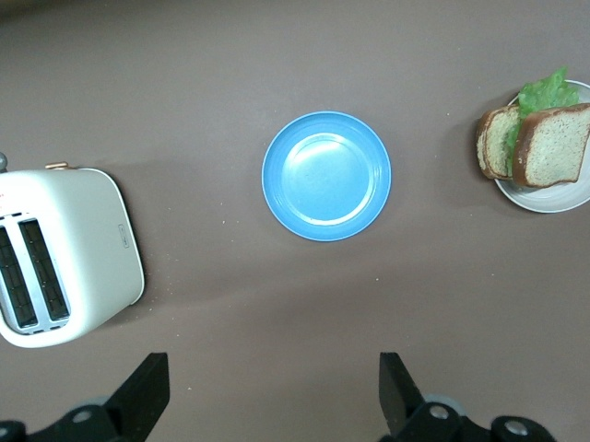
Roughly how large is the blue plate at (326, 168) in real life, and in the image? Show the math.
Real size ~ 19.9 cm
Edges: (280, 222), (372, 130)
Apparent size = sqrt((372 - 280)**2 + (222 - 130)**2) = 130 px
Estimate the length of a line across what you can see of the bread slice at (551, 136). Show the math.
Real size ~ 10.5 cm
Edges: (551, 109), (551, 185)
Apparent size = 185 - 109 = 76 px
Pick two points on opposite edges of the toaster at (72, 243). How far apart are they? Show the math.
Real size ~ 23.3 cm
Edges: (72, 168), (72, 339)
Apparent size = 339 - 168 = 171 px
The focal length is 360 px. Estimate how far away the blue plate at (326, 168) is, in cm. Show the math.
Depth = focal length * real size / apparent size = 360 * 19.9 / 130 = 55.1 cm
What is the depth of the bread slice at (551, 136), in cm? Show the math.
Depth = focal length * real size / apparent size = 360 * 10.5 / 76 = 49.7 cm
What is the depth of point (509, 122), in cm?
51.2
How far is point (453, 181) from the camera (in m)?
0.57
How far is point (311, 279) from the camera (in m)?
0.60
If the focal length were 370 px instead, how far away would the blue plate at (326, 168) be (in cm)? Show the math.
Depth = focal length * real size / apparent size = 370 * 19.9 / 130 = 56.6 cm
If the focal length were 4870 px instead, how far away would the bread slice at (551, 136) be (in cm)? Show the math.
Depth = focal length * real size / apparent size = 4870 * 10.5 / 76 = 672.8 cm
